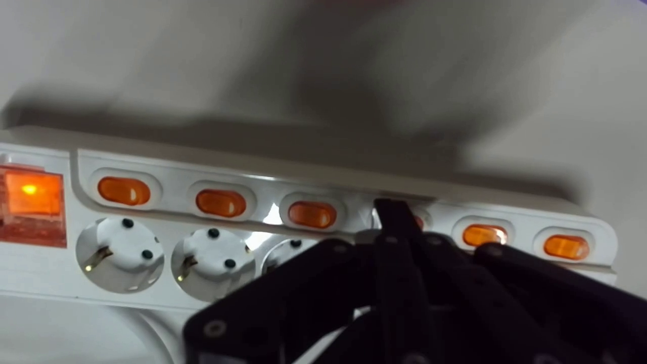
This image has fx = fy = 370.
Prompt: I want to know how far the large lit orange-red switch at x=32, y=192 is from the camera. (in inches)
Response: 6.3 inches

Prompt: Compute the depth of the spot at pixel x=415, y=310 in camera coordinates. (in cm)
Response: 8.5 centimetres

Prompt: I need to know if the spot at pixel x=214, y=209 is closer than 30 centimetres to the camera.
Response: yes

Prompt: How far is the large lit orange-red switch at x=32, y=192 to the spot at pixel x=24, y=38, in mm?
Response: 75 millimetres

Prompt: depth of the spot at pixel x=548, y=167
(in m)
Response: 0.208 metres

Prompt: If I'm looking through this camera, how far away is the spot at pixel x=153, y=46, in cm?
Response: 17.9 centimetres

